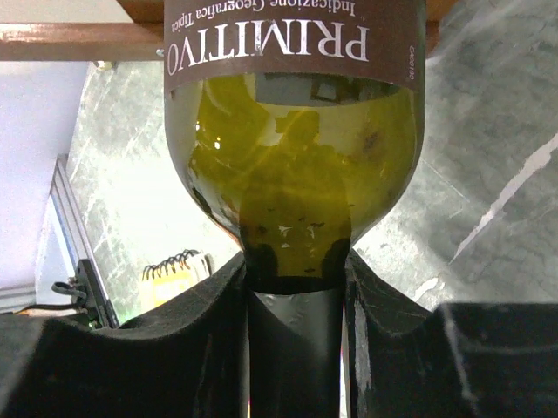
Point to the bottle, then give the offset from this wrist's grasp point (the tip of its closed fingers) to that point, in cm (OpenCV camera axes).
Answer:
(292,173), offset (-0.6, -2.6, -6.0)

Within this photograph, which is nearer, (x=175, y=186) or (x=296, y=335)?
(x=296, y=335)

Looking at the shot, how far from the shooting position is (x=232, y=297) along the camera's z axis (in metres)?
0.100

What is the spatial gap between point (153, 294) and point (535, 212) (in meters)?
0.306

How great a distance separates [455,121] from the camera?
154 millimetres

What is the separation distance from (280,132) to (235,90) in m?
0.013

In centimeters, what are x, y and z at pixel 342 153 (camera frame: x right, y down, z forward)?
(1.5, -1.3, 8.9)

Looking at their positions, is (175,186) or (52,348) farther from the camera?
(175,186)

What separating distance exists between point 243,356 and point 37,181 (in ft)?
2.093

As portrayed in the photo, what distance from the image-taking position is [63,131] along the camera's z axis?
1.920 feet

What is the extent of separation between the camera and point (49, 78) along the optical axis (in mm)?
521

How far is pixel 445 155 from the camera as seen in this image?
0.516 feet

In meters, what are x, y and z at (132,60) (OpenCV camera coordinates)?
(-0.065, -0.067, 0.176)

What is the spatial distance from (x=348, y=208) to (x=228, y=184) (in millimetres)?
31

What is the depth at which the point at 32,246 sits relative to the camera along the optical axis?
70.1cm

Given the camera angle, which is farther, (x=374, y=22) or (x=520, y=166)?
(x=520, y=166)

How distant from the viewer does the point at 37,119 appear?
1.820 ft

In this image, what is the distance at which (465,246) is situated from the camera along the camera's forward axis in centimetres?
15.1
